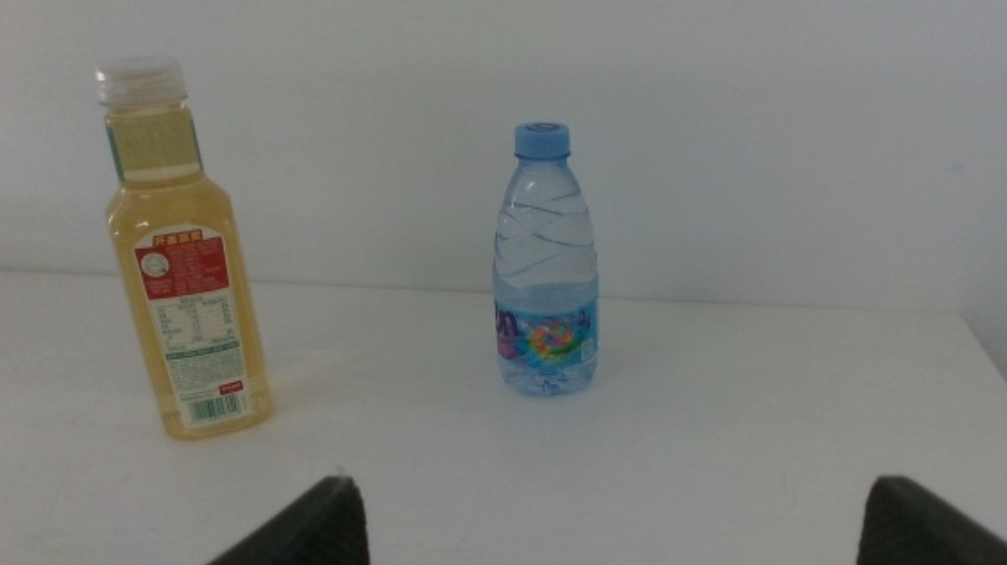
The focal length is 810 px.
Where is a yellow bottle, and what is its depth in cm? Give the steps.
Position in the image: (183, 269)
Edges: (136, 66), (218, 435)
Size in pixels = sqrt((218 - 136)^2 + (435 - 66)^2) = 378 px
Physical size ≈ 20.3 cm
Distance from the camera = focal length * physical size / size in pixels = 810 * 20.3 / 378 = 43.5 cm
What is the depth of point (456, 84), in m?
0.59
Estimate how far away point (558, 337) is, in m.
0.48
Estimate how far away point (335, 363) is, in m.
0.55
